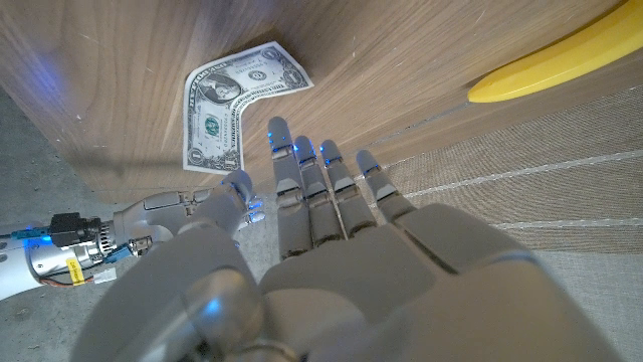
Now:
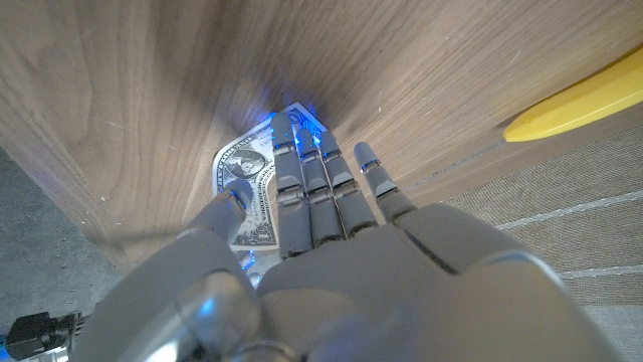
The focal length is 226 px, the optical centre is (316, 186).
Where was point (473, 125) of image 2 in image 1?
[442, 81]
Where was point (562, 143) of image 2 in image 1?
[522, 109]
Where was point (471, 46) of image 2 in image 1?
[440, 1]
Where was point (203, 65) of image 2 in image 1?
out of view
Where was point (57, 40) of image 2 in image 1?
out of view
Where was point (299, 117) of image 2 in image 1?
[277, 54]
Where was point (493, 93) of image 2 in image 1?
[460, 51]
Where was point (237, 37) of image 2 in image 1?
out of view
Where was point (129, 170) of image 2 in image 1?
[104, 89]
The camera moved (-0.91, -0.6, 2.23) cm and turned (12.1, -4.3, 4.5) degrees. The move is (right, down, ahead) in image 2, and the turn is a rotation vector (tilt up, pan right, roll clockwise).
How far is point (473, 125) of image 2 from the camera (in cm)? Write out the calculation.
In image 1: (442, 81)
Lens distortion: small, but non-square pixels can throw off triangulation
Depth ≈ 21.2 cm
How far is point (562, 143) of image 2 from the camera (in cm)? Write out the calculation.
In image 1: (522, 109)
Lens distortion: small, but non-square pixels can throw off triangulation
Depth ≈ 30.8 cm
